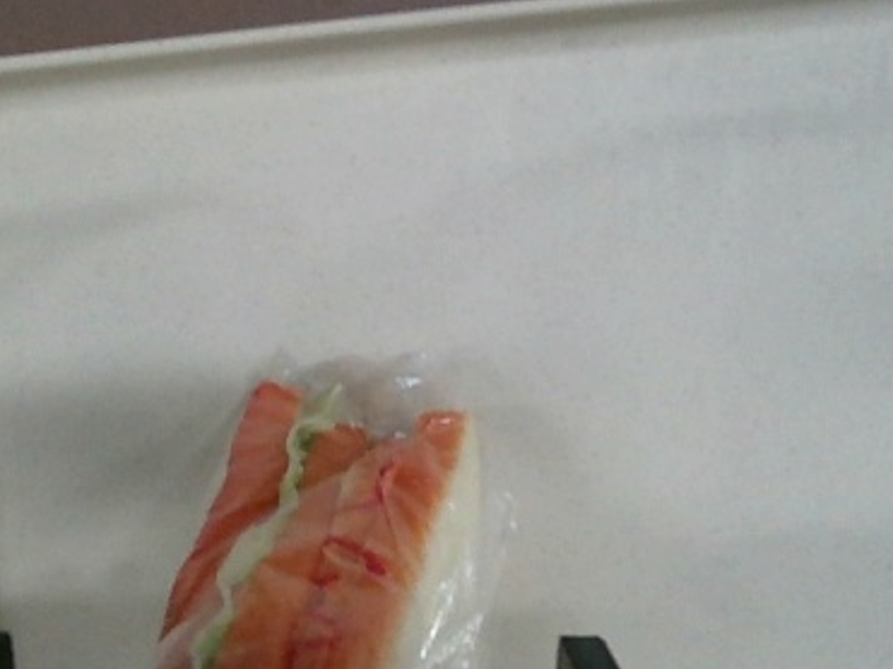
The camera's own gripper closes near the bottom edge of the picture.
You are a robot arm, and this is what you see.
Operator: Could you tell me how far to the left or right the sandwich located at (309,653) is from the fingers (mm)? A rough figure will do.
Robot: Measured sideways from the fingers, the position of the sandwich located at (309,653) is 3mm right.
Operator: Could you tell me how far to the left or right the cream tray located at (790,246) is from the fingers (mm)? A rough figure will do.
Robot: Measured sideways from the fingers, the position of the cream tray located at (790,246) is 112mm right.
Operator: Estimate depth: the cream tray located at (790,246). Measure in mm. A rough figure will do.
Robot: The camera is separated from the cream tray located at (790,246) by 217mm.
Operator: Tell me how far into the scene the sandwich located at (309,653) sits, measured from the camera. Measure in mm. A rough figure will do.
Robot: The scene depth at the sandwich located at (309,653) is 153mm.
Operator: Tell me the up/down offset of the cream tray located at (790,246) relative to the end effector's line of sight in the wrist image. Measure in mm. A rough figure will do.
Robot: Looking through the wrist camera, the vertical separation between the gripper's forward line and the cream tray located at (790,246) is 68mm up.
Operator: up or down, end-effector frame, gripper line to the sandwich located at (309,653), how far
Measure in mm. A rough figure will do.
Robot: In the gripper frame, the vertical correction needed to align with the sandwich located at (309,653) is 5mm up.
